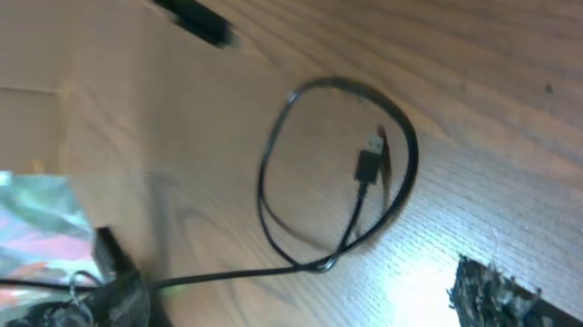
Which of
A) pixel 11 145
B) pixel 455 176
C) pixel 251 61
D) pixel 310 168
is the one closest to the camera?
pixel 455 176

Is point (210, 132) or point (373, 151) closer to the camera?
point (373, 151)

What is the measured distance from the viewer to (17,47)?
29.66 inches

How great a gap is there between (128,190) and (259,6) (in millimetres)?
386

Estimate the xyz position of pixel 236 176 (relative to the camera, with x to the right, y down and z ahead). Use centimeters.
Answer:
(-5.6, 1.3, 37.0)

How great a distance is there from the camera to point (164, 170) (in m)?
0.487

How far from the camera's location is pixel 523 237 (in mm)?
189

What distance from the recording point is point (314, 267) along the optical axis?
296mm

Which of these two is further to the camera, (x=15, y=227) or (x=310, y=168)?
(x=15, y=227)

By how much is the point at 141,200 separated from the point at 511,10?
516 mm

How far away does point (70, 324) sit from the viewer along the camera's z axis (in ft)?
0.241

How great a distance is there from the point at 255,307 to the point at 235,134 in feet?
0.573

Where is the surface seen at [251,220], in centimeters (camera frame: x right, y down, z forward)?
(-3.9, 5.6, 35.5)

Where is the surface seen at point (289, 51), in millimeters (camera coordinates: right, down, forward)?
(-2, -96, 312)

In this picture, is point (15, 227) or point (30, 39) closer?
point (30, 39)

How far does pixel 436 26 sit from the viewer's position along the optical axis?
221 millimetres

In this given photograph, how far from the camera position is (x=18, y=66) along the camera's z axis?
30.29 inches

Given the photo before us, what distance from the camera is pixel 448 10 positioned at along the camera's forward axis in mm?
216

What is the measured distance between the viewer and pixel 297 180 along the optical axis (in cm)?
30.9

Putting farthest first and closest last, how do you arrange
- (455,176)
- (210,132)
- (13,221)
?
(13,221)
(210,132)
(455,176)

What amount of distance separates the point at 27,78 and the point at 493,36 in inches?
36.02

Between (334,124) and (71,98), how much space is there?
75.6 centimetres

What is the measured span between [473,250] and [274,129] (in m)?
0.188
